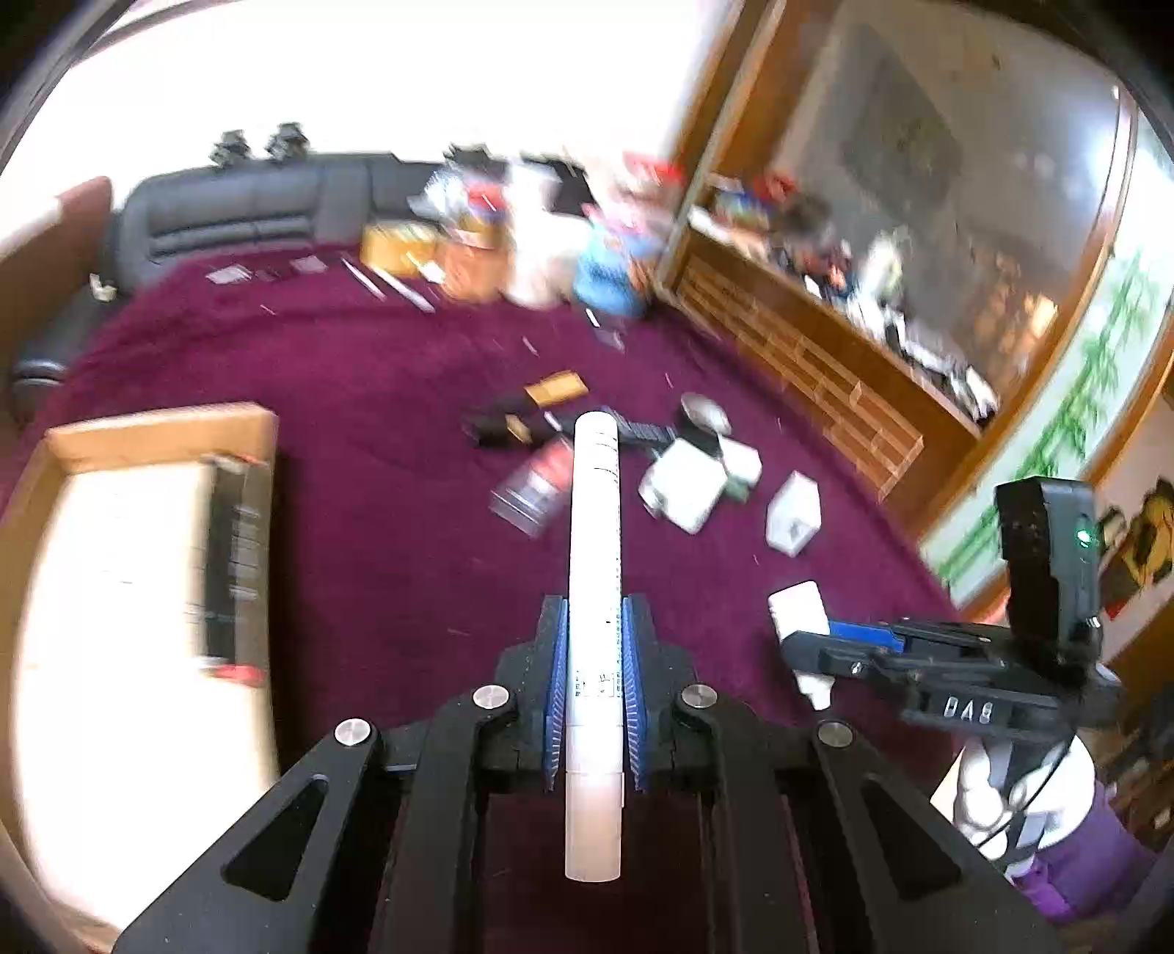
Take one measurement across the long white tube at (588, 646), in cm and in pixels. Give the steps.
Physical span: about 1.2 cm
Endpoints: (569, 646), (621, 646)
Apparent span = 621 - 569 = 52 px
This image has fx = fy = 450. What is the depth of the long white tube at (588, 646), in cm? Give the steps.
Depth = focal length * physical span / apparent span = 450 * 1.2 / 52 = 10.4 cm
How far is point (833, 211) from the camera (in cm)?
102.1
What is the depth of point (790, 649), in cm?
19.3
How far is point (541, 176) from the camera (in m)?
0.497
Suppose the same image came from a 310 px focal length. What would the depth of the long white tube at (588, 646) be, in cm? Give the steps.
Depth = focal length * physical span / apparent span = 310 * 1.2 / 52 = 7.2 cm
